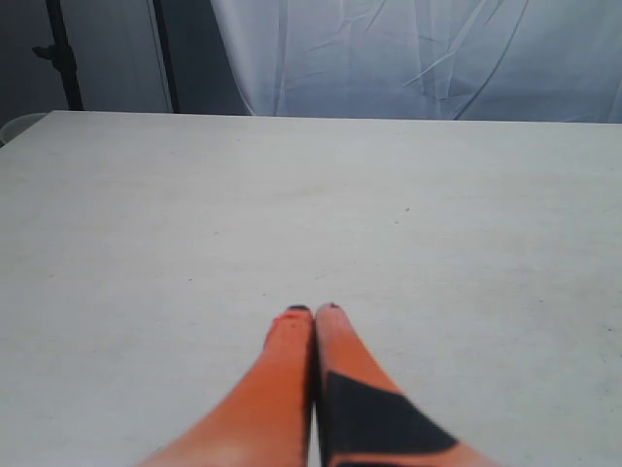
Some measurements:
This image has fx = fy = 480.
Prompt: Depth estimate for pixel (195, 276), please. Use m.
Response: 0.384 m

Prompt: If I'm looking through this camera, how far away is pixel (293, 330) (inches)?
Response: 3.9 in

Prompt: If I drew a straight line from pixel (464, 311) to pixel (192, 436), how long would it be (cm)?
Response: 31.9 cm

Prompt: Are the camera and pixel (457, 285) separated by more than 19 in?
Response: no

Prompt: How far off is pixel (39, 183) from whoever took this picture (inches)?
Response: 20.0 in

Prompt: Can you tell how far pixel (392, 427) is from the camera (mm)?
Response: 68 mm

